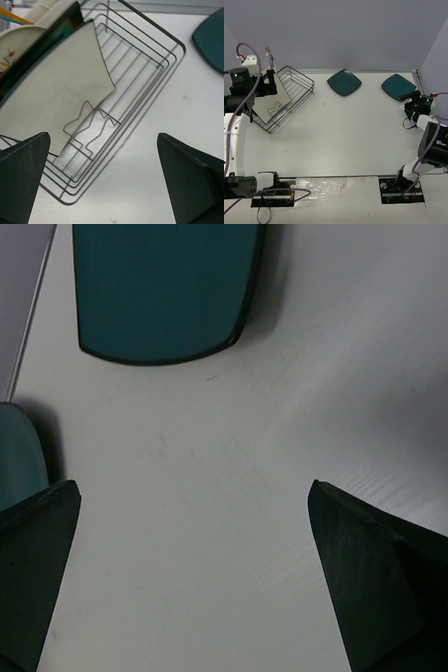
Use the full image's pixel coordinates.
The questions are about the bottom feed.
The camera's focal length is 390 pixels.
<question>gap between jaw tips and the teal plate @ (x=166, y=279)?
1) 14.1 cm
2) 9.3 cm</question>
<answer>1</answer>
